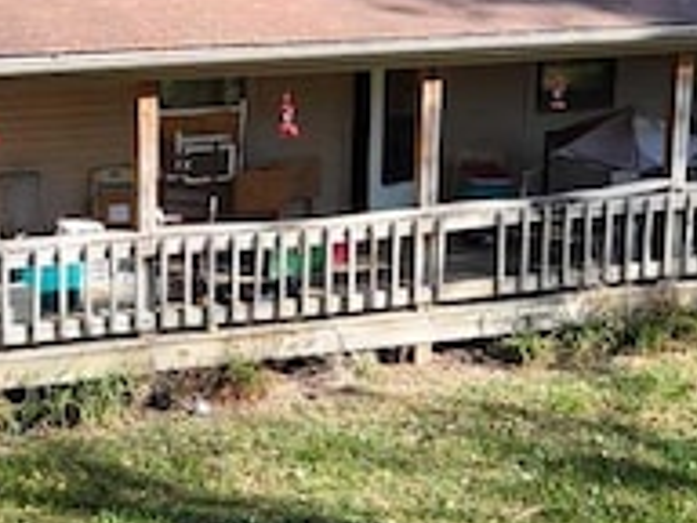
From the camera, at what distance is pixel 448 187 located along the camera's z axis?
1458 centimetres

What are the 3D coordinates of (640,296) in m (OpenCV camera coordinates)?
(2.44, 0.28, 13.07)

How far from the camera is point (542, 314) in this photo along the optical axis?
12656mm

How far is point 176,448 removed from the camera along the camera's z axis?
416 inches

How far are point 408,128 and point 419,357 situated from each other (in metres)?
2.67

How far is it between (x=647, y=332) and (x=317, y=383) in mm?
2899

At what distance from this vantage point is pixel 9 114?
12.4 metres

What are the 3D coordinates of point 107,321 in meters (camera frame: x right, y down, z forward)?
(-1.79, 0.44, 11.06)

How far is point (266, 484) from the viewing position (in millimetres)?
10088

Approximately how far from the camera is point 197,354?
11.4 m

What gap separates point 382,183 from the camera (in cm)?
1412

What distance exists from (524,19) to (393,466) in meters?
3.82

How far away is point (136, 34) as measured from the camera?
34.9 ft

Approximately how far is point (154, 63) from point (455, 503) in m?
3.63

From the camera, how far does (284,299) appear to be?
1179 cm

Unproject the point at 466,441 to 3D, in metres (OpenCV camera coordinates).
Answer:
(0.82, 1.28, 11.00)

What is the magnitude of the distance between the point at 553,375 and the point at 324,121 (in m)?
3.27
